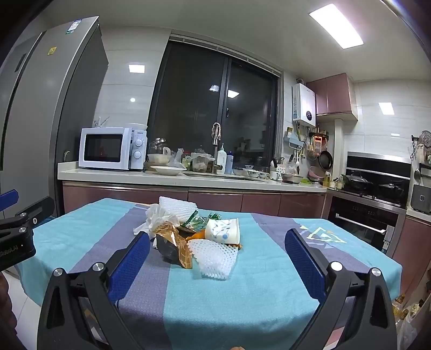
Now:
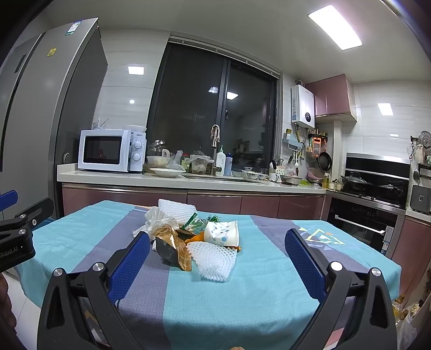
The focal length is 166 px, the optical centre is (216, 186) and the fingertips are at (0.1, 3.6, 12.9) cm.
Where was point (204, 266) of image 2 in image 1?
[205, 263]
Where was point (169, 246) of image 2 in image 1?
[170, 243]
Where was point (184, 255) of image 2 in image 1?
[185, 252]
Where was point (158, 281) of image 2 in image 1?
[158, 279]
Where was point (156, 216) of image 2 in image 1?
[157, 213]
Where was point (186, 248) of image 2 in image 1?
[187, 245]
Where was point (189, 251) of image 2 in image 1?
[190, 249]
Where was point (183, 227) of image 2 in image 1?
[184, 225]
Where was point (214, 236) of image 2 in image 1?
[214, 234]
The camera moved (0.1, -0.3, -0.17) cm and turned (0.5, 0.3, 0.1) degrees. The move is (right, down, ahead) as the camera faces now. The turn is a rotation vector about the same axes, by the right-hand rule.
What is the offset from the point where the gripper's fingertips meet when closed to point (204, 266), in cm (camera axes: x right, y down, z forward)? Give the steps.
Same point in image 1: (205, 263)
Lens distortion: small
With the camera's turn undone = (205, 263) rotated by (-0.5, -0.3, -0.1) degrees = (204, 265)
Shift in y = 265 − 266 = -1 px, too small to triangulate
Estimated depth ≈ 23.9 cm
Right of the camera ≈ -1.9 cm
Down from the camera ≈ 12.6 cm
From the fingertips = (right, down, depth) − fingertips = (-1.9, 12.6, 23.9) − (0.1, 3.6, 12.9) = (-2.0, 9.0, 11.0) cm
Between the fingers? no
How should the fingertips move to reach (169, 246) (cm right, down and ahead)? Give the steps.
Same point in image 1: (170, 243)
Lens distortion: small
With the camera's turn undone = (170, 243) rotated by (-0.5, -0.3, -0.1) degrees = (169, 245)
Shift in y = 245 − 246 = -1 px, too small to triangulate
Estimated depth ≈ 24.7 cm
Right of the camera ≈ -7.5 cm
Down from the camera ≈ 9.7 cm
From the fingertips = (right, down, depth) − fingertips = (-7.5, 9.7, 24.7) − (0.1, 3.6, 12.9) = (-7.6, 6.1, 11.8) cm
Between the fingers? no
